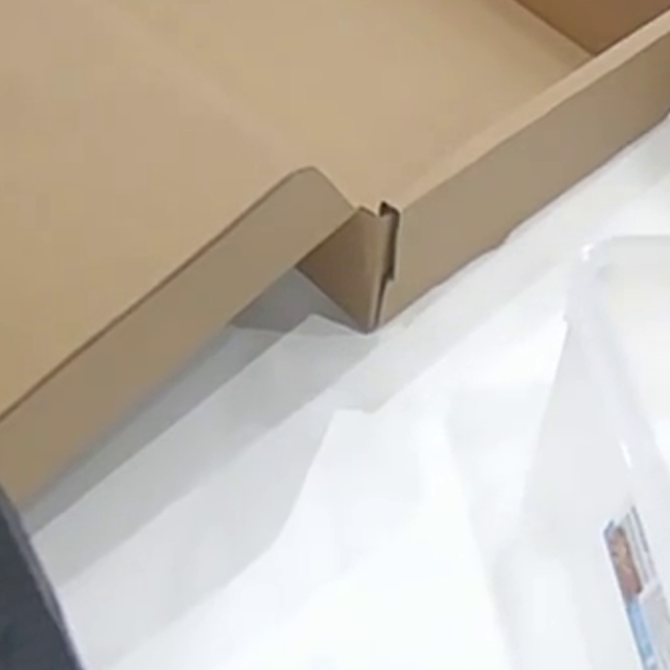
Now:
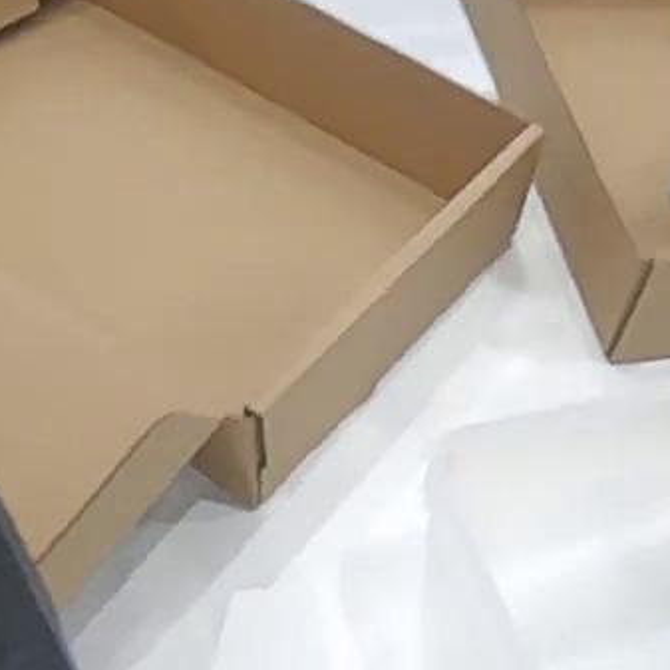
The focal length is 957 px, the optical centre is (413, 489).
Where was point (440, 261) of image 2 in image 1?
[599, 107]
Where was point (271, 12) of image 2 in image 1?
out of view
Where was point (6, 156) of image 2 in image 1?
out of view
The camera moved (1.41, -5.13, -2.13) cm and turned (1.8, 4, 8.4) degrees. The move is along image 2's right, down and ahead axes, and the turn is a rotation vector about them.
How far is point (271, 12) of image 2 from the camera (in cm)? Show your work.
Match in image 1: out of view, so can't triangulate
Estimated depth ≈ 46.6 cm
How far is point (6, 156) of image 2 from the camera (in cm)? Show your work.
Match in image 1: out of view, so can't triangulate
Estimated depth ≈ 46.2 cm
